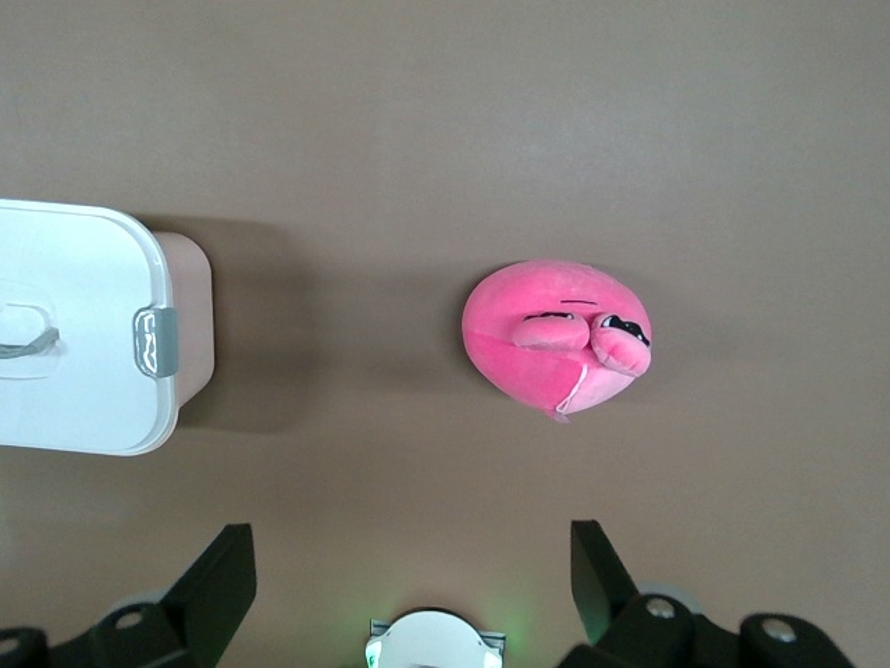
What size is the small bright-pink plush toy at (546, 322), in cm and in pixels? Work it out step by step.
Actual span ~ 16.9 cm
Edge pixels: (495, 271), (616, 392)
Apparent span = sqrt((616 - 495)**2 + (392 - 271)**2) = 171 px
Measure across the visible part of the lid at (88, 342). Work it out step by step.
Actual span ~ 23.7 cm
Edge pixels: (88, 451), (89, 208)
Apparent span = sqrt((89 - 88)**2 + (451 - 208)**2) = 243 px
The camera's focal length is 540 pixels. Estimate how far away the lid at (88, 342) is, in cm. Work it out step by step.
Depth = focal length * actual span / apparent span = 540 * 23.7 / 243 = 52.7 cm
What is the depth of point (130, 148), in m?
0.609
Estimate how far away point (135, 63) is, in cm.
58.6
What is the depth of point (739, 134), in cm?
55.5
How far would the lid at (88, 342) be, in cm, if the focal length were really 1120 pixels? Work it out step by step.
Depth = focal length * actual span / apparent span = 1120 * 23.7 / 243 = 109.2 cm
